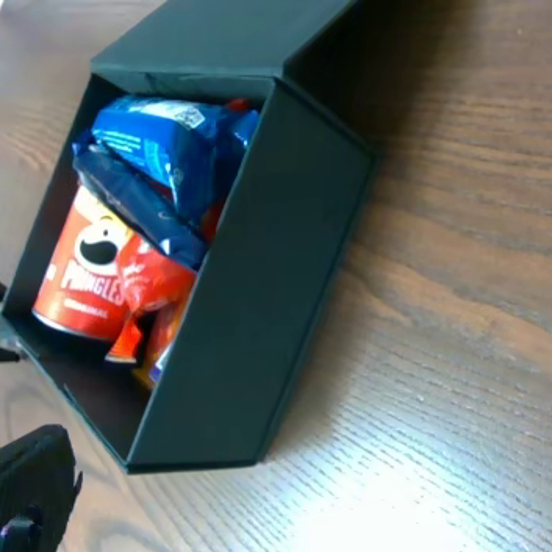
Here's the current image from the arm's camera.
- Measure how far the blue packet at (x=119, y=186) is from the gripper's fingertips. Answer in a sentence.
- From the fingertips, the distance to the blue packet at (x=119, y=186) comes to 20.5 cm.
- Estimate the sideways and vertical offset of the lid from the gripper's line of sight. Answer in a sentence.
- In the plane normal to the approach direction, the tool must move to align with the lid by 4.4 cm left and 7.6 cm up.
